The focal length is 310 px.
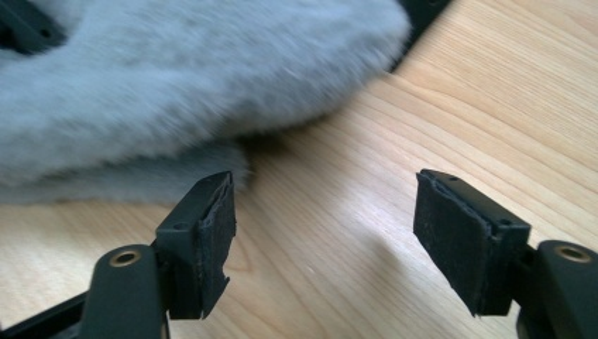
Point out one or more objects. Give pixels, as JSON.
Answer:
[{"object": "mitten", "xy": [177, 85]}]

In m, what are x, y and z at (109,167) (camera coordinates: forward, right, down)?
(0.125, -0.078, -0.001)

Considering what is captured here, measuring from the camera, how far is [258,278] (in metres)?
0.112

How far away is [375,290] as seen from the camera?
4.39 inches

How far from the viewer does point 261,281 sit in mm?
112

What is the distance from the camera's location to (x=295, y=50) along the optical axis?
100 mm

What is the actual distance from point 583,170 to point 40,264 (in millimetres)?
228

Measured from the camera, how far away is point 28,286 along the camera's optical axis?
109 millimetres

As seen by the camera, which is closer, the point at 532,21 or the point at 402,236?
the point at 402,236

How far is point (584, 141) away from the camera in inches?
5.70

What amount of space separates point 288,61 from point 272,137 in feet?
0.160

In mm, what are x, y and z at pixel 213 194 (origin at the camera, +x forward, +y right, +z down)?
(80, -22, 7)

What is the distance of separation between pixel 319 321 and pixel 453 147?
0.319ft

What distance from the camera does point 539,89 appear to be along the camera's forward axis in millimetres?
161

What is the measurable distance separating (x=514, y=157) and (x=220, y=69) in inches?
5.25

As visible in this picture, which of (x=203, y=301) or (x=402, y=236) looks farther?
(x=402, y=236)

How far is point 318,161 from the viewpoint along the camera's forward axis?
137 millimetres

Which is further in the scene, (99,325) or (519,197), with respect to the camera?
(519,197)
